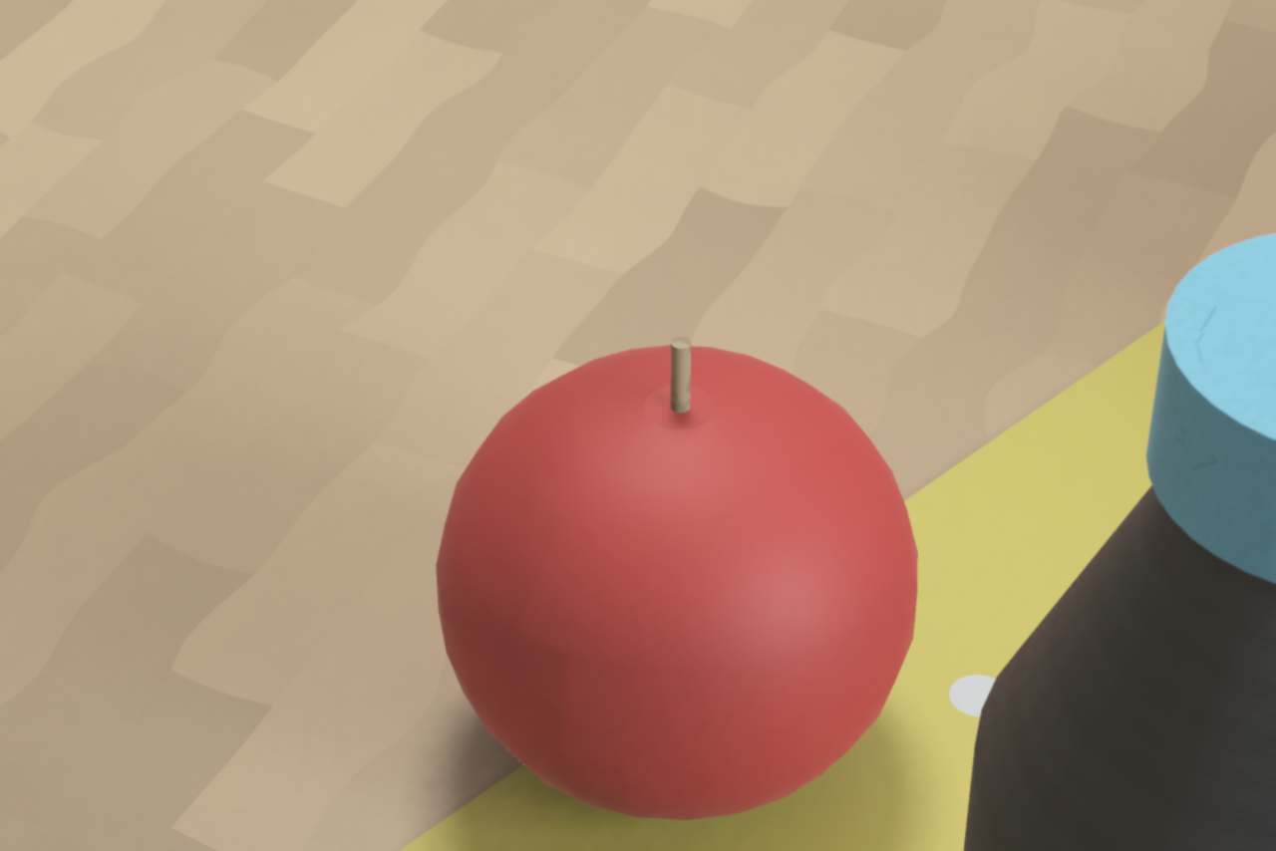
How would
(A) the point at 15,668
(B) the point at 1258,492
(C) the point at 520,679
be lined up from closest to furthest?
(B) the point at 1258,492
(C) the point at 520,679
(A) the point at 15,668

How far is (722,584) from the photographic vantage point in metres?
0.353

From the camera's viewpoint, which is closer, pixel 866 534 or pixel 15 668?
pixel 866 534

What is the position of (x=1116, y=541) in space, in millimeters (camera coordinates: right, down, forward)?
(39, 10, 238)

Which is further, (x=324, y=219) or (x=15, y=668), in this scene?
(x=324, y=219)

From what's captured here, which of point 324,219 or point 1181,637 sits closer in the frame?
point 1181,637

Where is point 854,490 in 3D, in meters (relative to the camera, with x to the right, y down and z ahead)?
(0.027, 0.008, 0.365)

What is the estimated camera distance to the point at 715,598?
1.156ft

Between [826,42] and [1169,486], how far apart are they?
1.105 feet

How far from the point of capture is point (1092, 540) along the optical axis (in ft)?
1.429

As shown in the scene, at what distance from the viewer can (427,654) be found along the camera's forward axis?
0.416 meters

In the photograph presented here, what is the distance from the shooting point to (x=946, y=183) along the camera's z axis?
1.680 feet

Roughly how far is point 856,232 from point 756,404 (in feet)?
0.452

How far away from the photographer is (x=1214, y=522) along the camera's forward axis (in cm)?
21.8

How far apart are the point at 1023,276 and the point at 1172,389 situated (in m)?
0.273

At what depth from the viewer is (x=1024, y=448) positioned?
1.486 ft

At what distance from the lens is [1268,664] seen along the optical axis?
22.2cm

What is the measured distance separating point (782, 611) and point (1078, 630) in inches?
4.66

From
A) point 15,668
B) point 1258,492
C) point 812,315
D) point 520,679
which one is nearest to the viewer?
point 1258,492

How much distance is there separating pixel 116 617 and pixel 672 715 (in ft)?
0.343

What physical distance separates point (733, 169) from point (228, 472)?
0.118 m

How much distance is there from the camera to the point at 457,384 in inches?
18.34

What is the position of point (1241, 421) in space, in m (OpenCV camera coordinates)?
(0.044, 0.000, 0.212)
